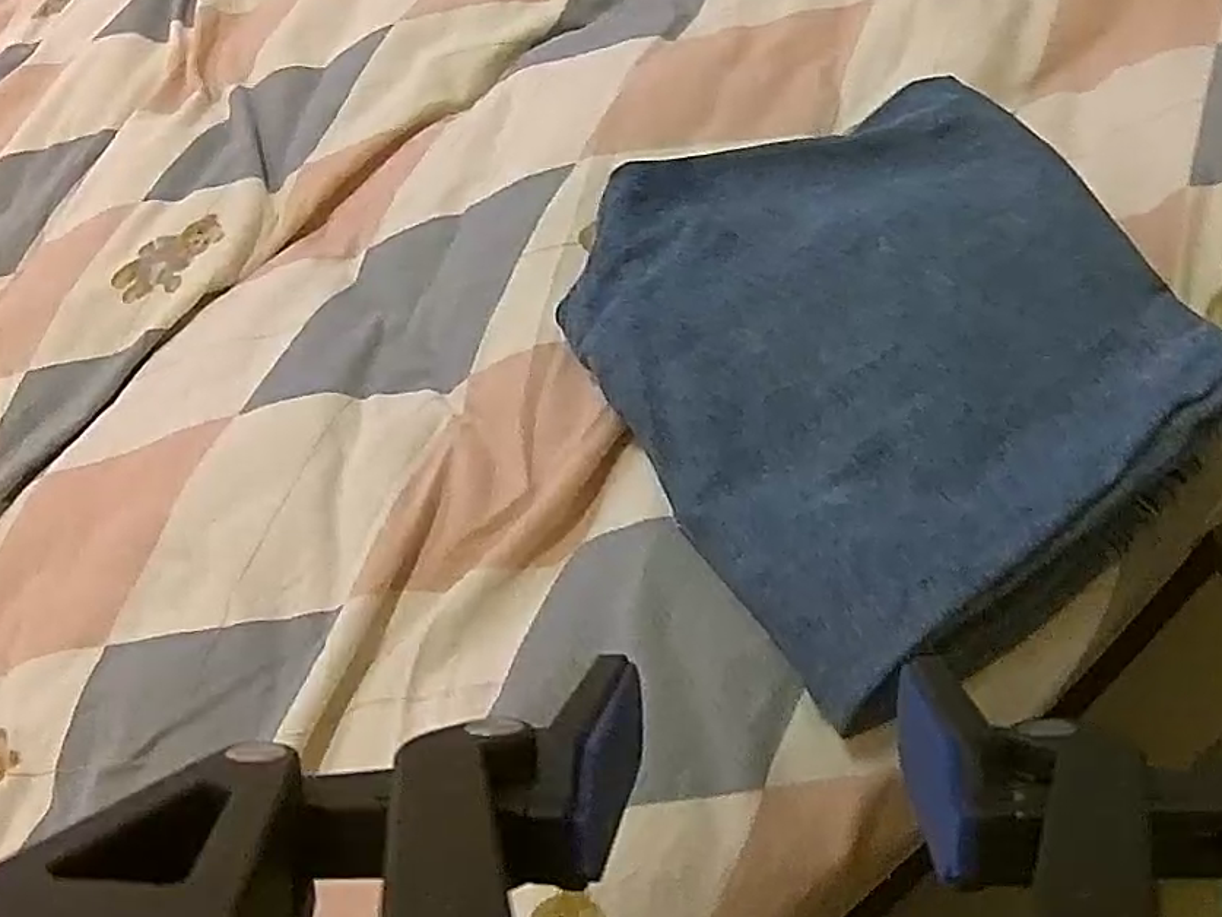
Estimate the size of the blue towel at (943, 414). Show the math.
Actual size ≈ 26.0 cm
Endpoints: (737, 150), (1080, 589)
Apparent size = √((1080 − 737)² + (589 − 150)²) = 557 px
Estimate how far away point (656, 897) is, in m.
0.381
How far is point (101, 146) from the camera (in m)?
0.685
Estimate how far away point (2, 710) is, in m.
0.440
